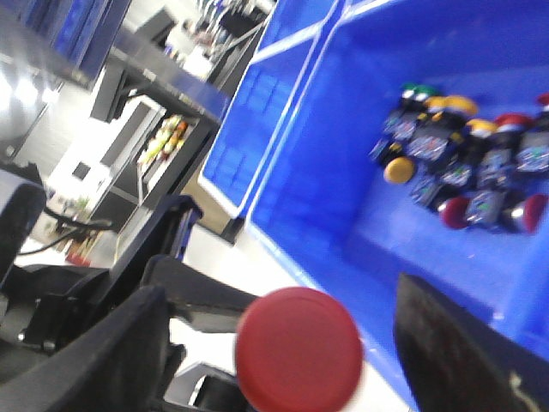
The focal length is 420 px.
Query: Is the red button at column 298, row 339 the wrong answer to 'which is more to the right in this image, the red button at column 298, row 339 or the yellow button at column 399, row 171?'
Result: Yes
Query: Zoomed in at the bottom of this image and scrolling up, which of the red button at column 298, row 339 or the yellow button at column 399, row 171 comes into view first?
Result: The red button
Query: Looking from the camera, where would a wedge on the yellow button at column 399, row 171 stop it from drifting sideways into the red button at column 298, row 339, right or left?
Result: Left
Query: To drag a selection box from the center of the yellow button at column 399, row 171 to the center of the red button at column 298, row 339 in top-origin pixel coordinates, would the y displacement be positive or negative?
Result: Positive
